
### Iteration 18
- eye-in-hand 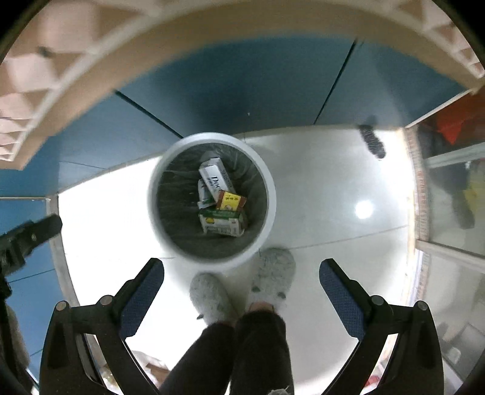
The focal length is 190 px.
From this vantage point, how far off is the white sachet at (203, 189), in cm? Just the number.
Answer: 45

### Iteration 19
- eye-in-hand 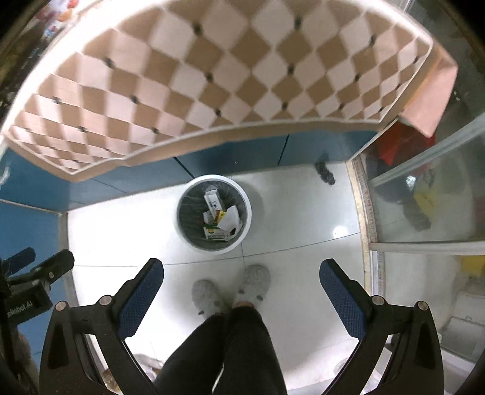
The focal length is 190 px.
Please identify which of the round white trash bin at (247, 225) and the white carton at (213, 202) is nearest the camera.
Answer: round white trash bin

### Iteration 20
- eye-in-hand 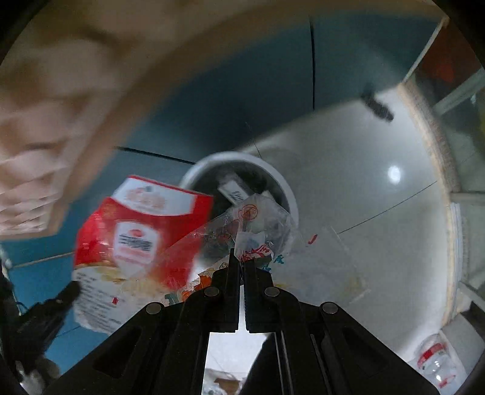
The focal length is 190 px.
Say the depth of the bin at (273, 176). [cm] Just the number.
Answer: 29
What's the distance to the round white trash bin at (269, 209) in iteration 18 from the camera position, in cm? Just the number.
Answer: 30
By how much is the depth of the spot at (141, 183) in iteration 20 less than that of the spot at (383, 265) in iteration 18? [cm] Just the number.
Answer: 29
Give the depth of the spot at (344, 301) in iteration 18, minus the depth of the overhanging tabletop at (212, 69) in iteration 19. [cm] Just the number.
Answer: -12
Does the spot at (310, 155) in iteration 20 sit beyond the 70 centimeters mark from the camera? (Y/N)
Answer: N
